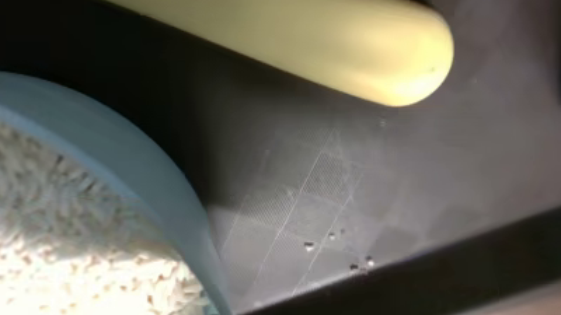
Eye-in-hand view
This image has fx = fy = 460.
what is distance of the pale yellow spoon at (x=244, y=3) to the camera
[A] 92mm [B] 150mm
A
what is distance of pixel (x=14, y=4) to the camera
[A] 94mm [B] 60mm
A
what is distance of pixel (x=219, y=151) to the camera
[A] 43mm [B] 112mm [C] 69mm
B
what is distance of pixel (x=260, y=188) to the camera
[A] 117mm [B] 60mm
A
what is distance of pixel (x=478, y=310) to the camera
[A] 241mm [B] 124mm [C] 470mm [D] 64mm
B
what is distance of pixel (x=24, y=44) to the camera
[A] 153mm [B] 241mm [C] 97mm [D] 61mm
C
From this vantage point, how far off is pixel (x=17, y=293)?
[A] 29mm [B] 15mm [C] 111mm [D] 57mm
C
